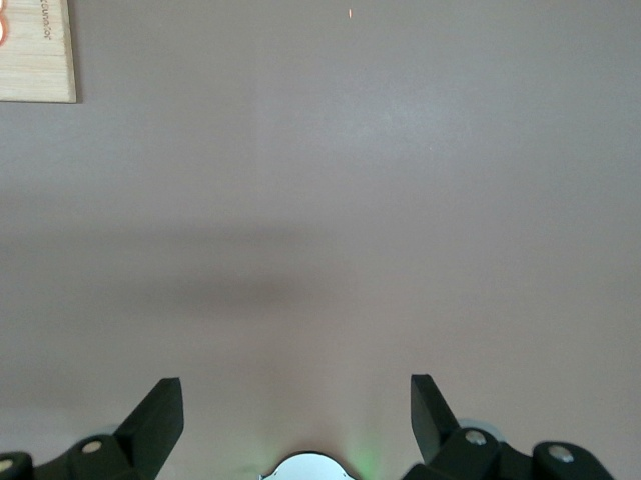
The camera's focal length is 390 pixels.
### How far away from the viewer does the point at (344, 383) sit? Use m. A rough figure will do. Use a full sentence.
The depth of the point at (344, 383) is 0.68 m.

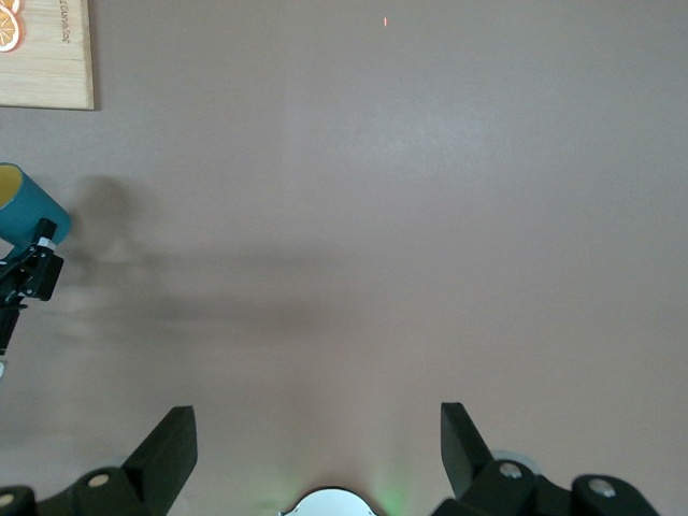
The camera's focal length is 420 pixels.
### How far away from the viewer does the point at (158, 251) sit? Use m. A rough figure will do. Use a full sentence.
The depth of the point at (158, 251) is 0.63 m.

